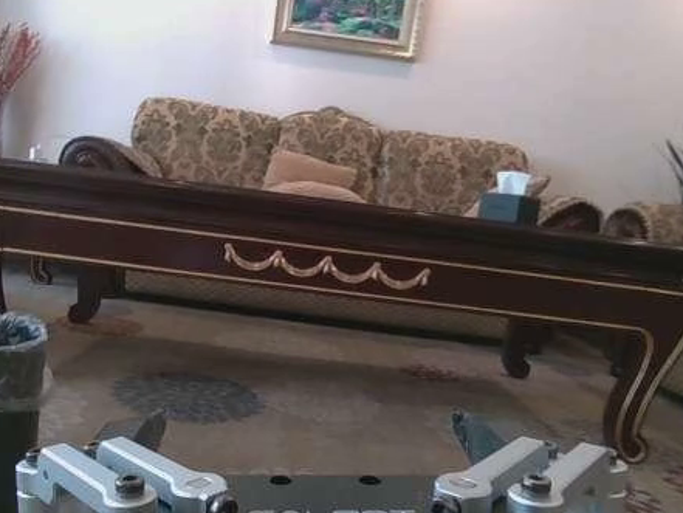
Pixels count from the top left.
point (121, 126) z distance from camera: 336 centimeters
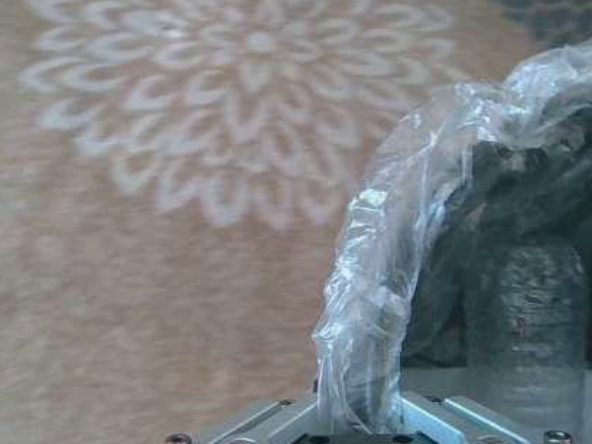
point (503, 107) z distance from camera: 18 centimeters
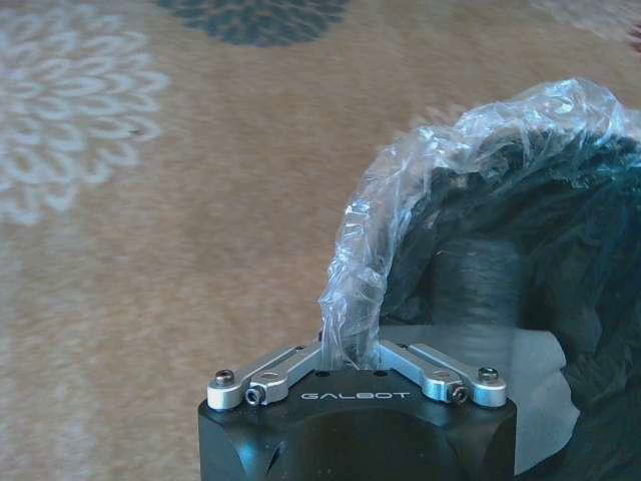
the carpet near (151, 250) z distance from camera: 48 centimeters
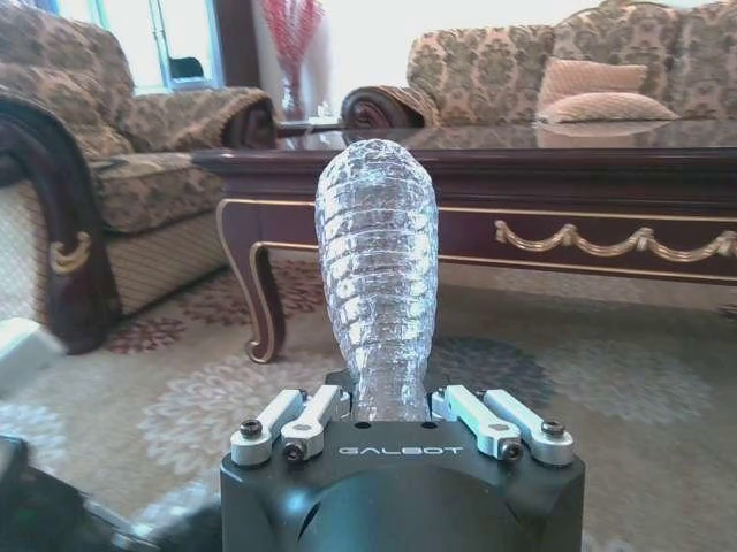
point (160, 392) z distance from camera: 102 centimeters
